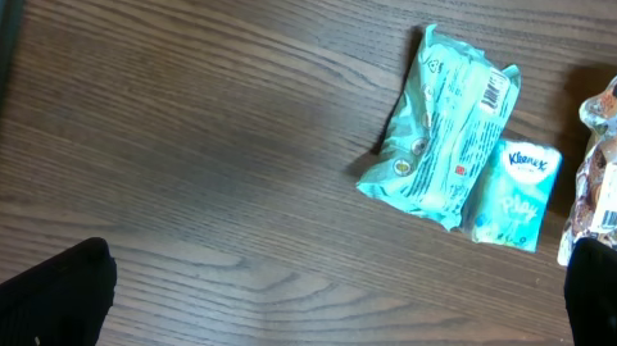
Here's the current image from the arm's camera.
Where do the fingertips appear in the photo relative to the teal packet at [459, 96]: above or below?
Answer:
below
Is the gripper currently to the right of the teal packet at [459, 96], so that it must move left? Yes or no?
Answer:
no
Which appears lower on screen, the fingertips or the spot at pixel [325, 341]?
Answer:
the spot at pixel [325, 341]
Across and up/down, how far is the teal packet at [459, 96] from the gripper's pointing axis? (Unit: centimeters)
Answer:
9.2 centimeters right, 3.6 centimeters down
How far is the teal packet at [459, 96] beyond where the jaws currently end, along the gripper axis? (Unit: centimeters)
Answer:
about 18.0 centimeters
